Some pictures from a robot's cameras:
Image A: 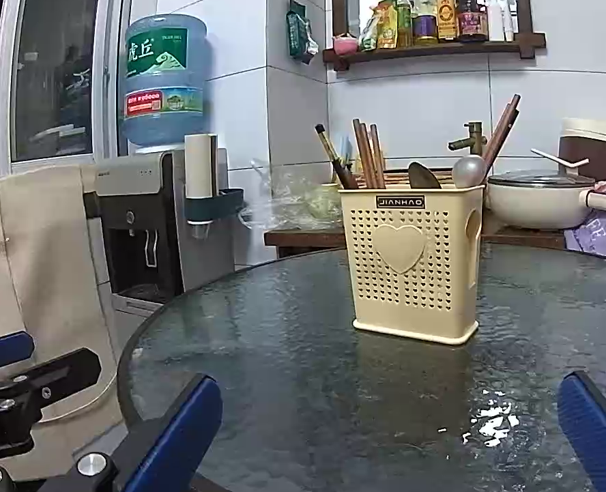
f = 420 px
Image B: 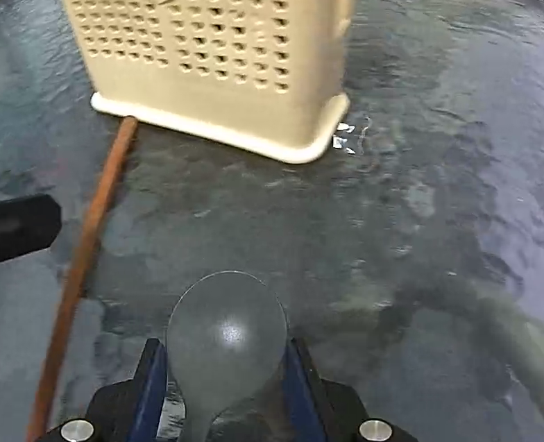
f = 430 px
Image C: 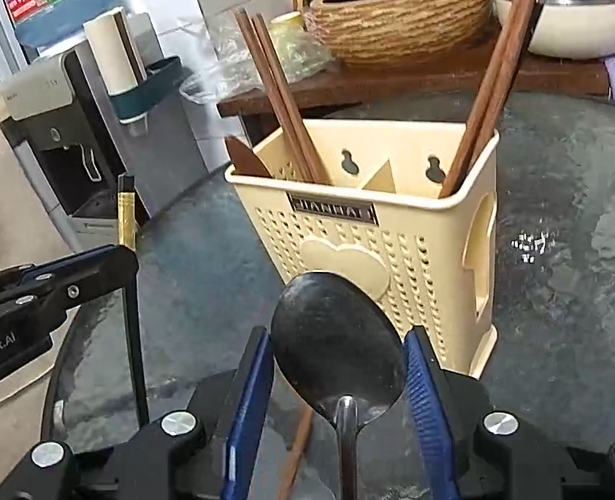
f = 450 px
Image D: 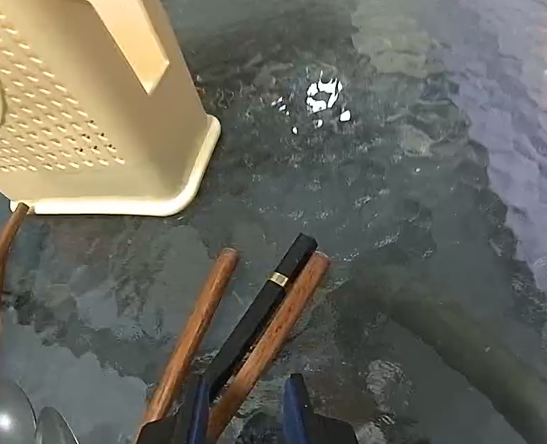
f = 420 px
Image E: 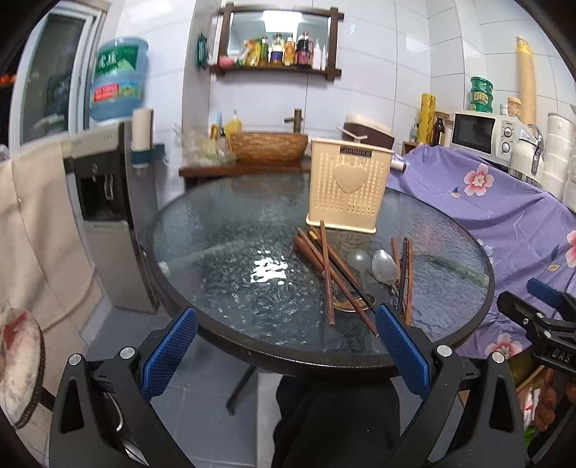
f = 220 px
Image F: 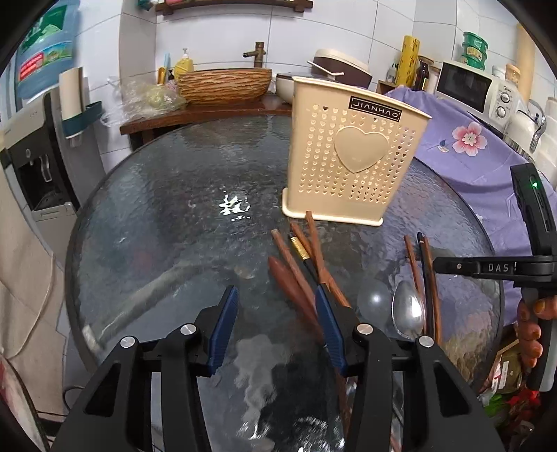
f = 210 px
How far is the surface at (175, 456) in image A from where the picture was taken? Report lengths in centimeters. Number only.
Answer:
8.8
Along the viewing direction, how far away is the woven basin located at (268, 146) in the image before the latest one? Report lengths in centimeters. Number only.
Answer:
87.5
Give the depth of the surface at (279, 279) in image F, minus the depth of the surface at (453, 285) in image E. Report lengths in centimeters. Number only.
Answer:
-8.2
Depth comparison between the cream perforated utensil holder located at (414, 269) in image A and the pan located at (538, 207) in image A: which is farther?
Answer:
pan
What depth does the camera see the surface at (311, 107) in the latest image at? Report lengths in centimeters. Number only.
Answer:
16.0
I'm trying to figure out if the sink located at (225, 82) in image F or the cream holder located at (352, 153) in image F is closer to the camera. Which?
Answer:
cream holder
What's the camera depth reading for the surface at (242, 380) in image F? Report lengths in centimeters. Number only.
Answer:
12.9
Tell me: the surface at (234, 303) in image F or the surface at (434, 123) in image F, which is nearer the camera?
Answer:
surface at (234, 303) in image F
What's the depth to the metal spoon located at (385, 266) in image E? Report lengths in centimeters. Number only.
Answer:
27.3
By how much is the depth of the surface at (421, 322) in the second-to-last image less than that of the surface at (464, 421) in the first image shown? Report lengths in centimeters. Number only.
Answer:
6.6
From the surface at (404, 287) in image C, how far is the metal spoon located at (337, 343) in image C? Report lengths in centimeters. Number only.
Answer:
11.9
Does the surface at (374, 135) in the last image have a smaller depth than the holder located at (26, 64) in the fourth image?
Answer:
No
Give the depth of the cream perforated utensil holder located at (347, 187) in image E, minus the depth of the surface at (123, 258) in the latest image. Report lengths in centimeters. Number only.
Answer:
16.8
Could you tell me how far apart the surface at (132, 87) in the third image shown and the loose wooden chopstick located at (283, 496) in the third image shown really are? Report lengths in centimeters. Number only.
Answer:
82.7
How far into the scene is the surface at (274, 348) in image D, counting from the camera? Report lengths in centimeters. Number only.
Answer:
13.9
